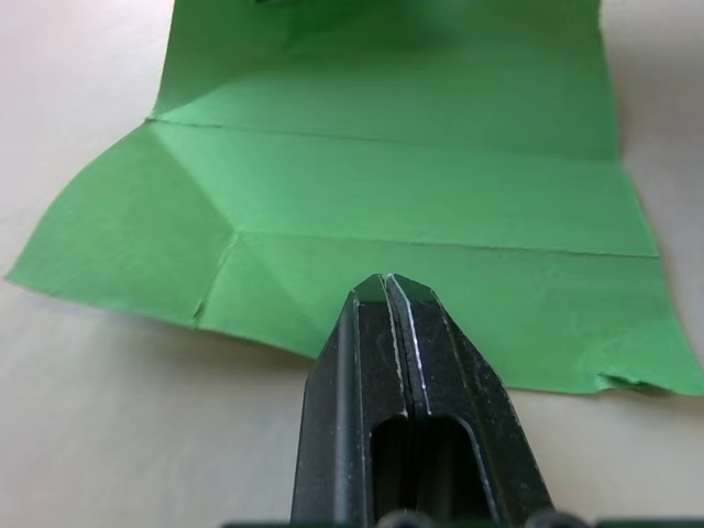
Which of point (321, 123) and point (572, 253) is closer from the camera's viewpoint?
point (572, 253)

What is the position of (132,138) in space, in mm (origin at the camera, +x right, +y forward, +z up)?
(-67, 131, 38)

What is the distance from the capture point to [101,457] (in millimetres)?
87

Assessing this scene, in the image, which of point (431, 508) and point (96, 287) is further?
point (96, 287)

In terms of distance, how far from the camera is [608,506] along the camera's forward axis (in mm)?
78

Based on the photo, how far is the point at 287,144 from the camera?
131 mm

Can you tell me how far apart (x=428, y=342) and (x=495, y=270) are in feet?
0.14

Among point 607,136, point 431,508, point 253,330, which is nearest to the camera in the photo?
point 431,508

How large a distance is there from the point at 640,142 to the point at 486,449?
113mm

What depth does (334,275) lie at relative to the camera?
0.10 metres

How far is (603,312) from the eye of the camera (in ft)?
0.33

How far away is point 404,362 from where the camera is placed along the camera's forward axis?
0.211ft

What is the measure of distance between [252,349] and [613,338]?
8.0cm

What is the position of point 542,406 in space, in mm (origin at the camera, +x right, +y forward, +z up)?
(39, 88, -29)

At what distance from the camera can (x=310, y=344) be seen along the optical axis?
91 mm

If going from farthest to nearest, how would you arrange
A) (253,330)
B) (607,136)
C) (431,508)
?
(607,136), (253,330), (431,508)

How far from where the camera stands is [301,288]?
0.10 m

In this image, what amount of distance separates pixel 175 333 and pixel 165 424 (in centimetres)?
1.9

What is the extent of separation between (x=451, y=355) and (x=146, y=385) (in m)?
0.07

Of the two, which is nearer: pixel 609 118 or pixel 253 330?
pixel 253 330

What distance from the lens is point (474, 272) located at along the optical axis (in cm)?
10.3

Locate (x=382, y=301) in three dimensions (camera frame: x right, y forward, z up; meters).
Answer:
(0.005, 0.074, -0.007)
